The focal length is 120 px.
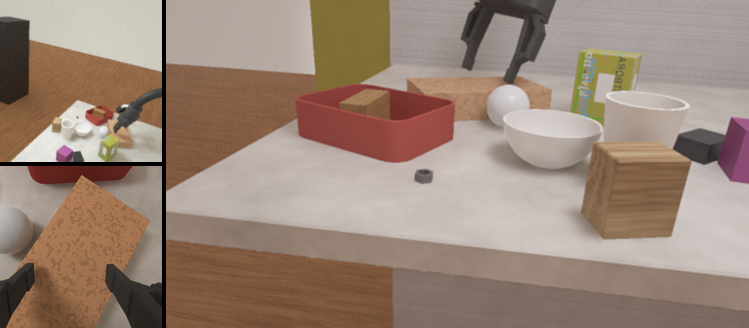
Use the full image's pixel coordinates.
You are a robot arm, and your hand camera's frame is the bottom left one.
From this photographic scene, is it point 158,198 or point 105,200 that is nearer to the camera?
point 105,200

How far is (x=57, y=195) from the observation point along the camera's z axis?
0.181 meters

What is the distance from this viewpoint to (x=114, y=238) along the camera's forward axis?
0.145m

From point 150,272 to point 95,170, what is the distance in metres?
0.174

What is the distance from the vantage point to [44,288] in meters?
0.123

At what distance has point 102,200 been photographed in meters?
0.148

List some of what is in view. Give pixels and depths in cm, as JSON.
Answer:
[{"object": "ball", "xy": [4, 229], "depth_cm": 10.9}, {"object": "box", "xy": [78, 259], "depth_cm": 13.3}]

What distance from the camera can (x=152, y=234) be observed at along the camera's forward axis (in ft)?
0.668

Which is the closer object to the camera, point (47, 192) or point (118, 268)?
point (118, 268)

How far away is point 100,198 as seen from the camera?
0.148 meters

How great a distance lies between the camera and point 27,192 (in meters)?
0.172

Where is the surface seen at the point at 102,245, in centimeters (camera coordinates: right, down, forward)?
(2.6, -0.1, 14.1)

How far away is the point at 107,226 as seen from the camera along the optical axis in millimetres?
145

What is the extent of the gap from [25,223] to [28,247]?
0.049 meters

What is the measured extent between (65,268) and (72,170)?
133 millimetres

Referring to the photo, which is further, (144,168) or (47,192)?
(144,168)

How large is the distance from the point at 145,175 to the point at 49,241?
0.679ft

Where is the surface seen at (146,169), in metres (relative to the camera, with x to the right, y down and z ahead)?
(0.114, -0.136, 0.217)
